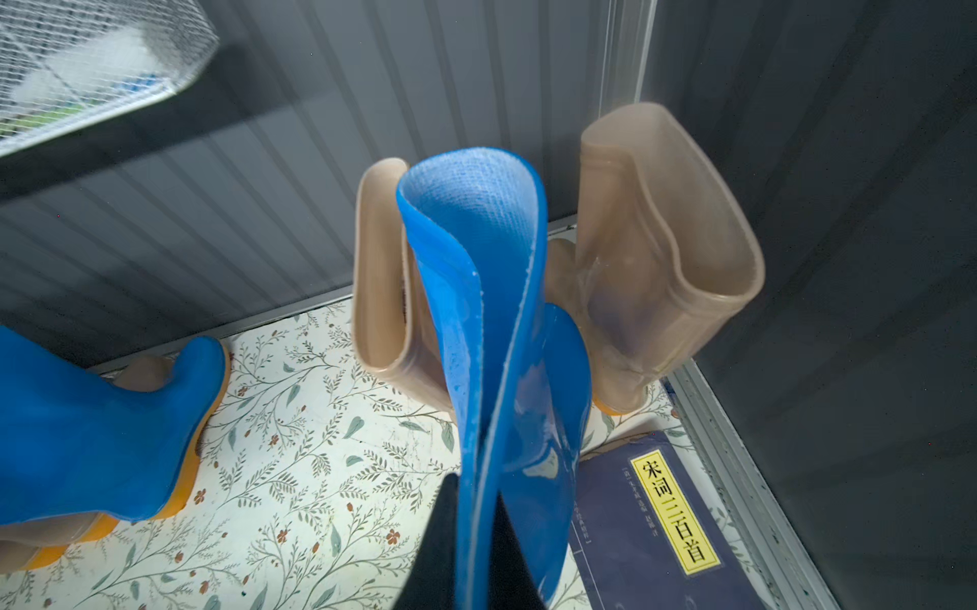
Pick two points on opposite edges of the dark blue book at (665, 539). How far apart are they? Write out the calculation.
Actual span: about 13.1 cm
Edge pixels: (584, 586), (709, 514)
Apparent span = sqrt((709 - 584)^2 + (586 - 514)^2) = 144 px
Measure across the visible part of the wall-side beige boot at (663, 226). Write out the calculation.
Actual span: about 16.5 cm
Edge pixels: (646, 103), (683, 360)
Apparent span = sqrt((683 - 646)^2 + (360 - 103)^2) = 260 px
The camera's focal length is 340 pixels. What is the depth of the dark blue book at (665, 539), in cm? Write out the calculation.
Distance = focal length * actual span / apparent span = 340 * 13.1 / 144 = 30.9 cm
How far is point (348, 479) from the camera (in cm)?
42.1
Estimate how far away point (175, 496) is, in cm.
43.3
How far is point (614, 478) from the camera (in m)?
0.35
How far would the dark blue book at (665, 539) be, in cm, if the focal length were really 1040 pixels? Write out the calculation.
Distance = focal length * actual span / apparent span = 1040 * 13.1 / 144 = 94.6 cm
